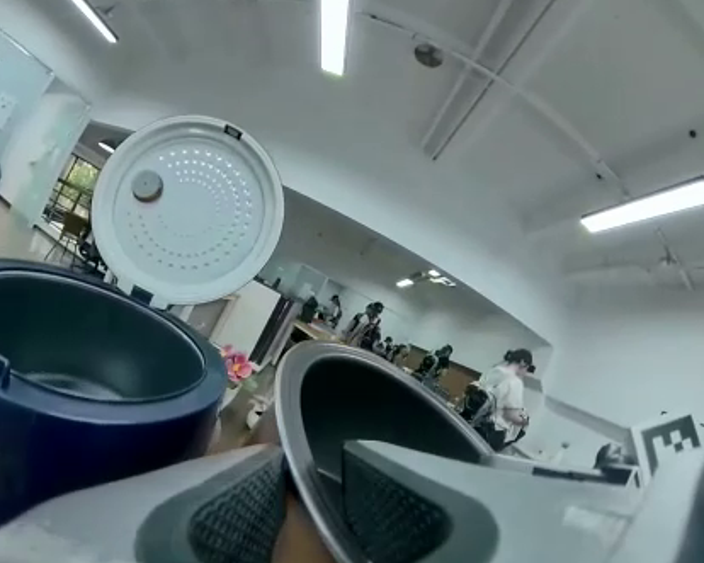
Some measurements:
Operator: Now find how far the surface at <325, 138> is from the surface at <242, 378>.
Options: 3.16 m | 1.30 m | 0.83 m | 2.03 m
Robot: 3.16 m
Operator: Estimate the camera's range to the surface at <356, 94>.
Options: 1.63 m | 2.88 m | 0.93 m
Robot: 2.88 m
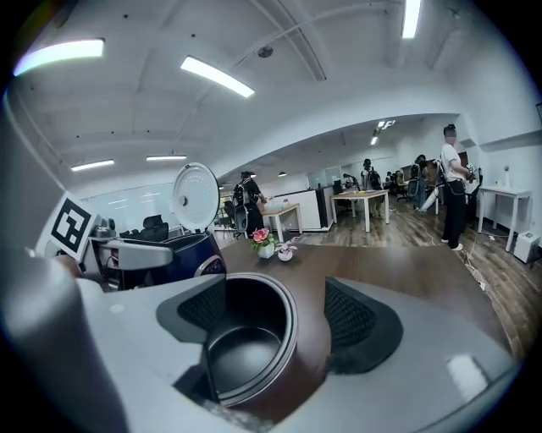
Operator: Now find how far the surface at <378, 131> is from the surface at <212, 160>.
Options: 0.98 m | 1.78 m | 5.91 m | 3.24 m
Robot: 5.91 m
Operator: Estimate the camera's range to the surface at <378, 131>.
Options: 6.35 m | 3.15 m
Robot: 3.15 m
